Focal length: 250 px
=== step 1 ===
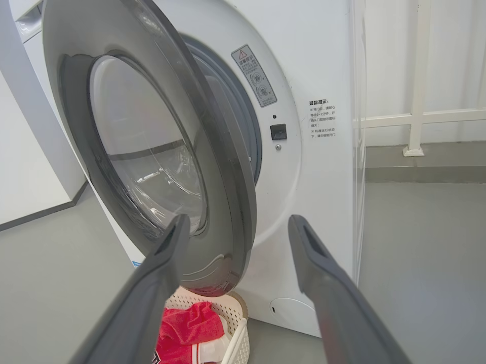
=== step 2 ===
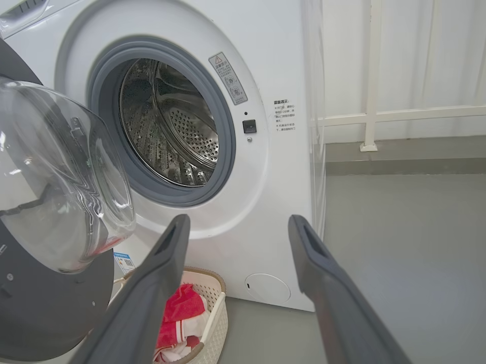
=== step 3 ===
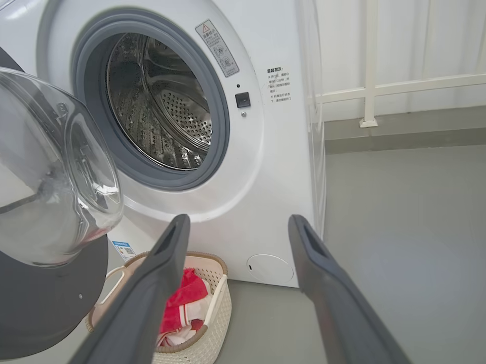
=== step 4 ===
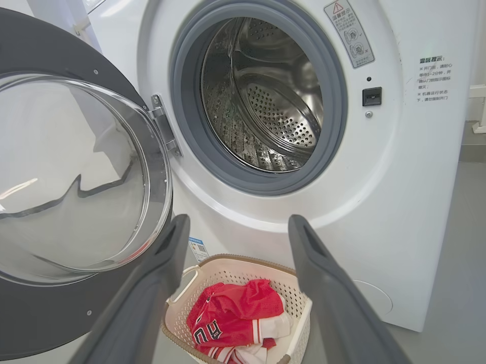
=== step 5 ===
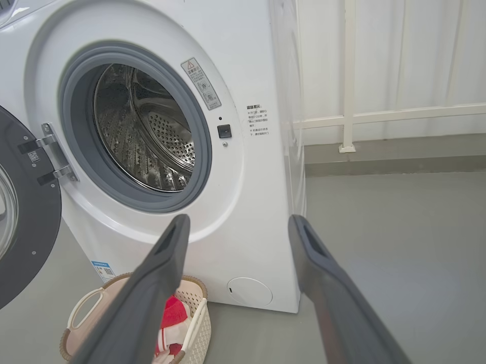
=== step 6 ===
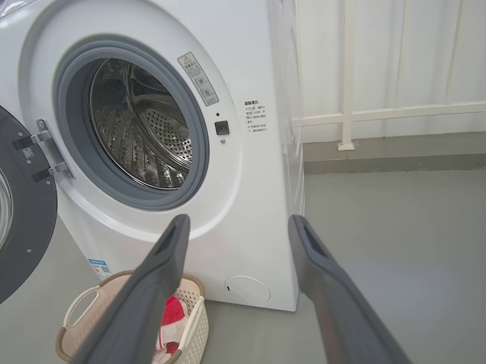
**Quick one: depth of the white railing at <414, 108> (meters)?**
1.031

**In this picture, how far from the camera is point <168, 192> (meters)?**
0.544

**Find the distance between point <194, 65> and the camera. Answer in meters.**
0.356

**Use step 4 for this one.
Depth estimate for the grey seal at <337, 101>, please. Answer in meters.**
0.330

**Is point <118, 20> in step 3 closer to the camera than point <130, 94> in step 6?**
Yes.

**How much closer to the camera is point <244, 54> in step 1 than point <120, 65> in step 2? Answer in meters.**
0.125

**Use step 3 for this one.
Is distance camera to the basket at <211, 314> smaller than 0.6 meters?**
Yes.

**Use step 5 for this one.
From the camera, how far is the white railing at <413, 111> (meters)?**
1.035

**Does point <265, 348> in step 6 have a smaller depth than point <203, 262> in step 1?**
No.

